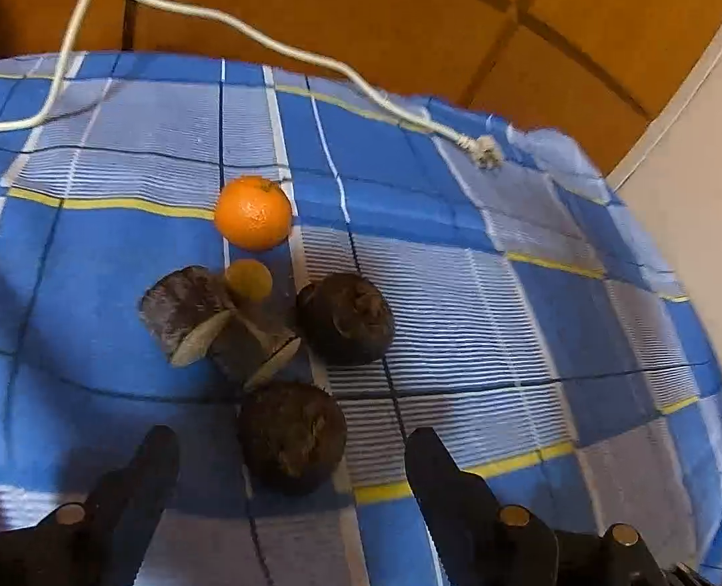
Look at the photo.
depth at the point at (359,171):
0.290 meters
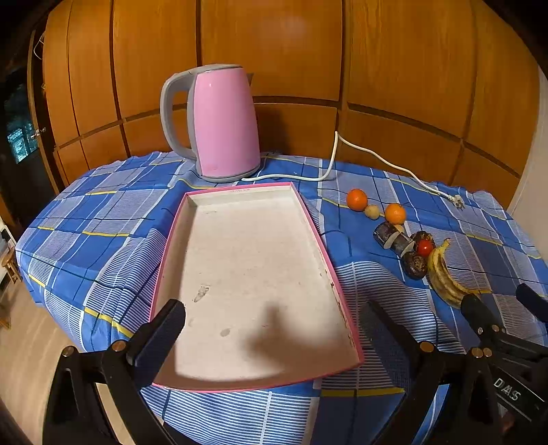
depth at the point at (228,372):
0.159 meters
